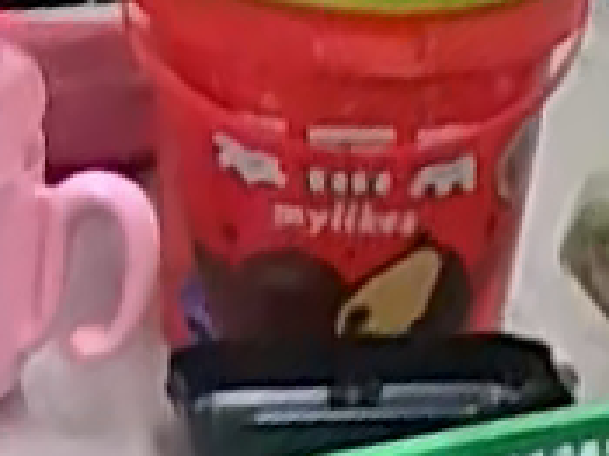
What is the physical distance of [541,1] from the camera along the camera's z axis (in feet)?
1.83

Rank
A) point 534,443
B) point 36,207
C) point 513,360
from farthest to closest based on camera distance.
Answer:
point 513,360
point 36,207
point 534,443

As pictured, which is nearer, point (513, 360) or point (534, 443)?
point (534, 443)

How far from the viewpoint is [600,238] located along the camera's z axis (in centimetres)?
40.2

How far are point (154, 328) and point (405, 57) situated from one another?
0.11 meters

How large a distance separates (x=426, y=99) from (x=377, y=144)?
2.0cm

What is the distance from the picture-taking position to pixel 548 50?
0.57 meters

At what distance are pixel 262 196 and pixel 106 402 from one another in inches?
2.99

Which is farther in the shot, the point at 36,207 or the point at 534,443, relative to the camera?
the point at 36,207

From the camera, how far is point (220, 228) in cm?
57.1

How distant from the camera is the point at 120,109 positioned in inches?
27.08

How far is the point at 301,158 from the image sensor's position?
55.3 centimetres

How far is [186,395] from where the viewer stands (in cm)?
56.5

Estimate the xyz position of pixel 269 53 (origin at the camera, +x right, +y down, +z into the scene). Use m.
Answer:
(-0.009, -0.047, 0.534)

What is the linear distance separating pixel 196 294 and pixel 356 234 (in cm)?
5.3

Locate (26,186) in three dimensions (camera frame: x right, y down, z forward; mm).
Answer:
(-74, -11, 528)

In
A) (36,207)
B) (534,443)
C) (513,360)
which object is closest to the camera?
(534,443)

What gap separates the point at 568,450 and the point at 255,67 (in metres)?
0.14

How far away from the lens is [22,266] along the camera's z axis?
54.3 cm

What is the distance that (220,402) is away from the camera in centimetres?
57.0

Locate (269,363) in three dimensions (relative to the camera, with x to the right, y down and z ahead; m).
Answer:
(-0.010, 0.039, 0.570)

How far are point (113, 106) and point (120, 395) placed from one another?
0.477ft
